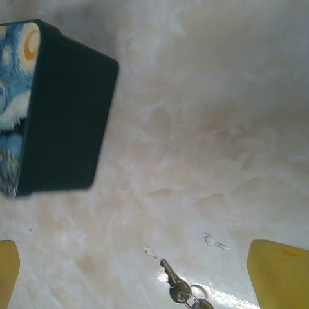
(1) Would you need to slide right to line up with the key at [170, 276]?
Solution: yes
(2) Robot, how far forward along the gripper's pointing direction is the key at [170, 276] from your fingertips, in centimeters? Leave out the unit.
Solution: 6
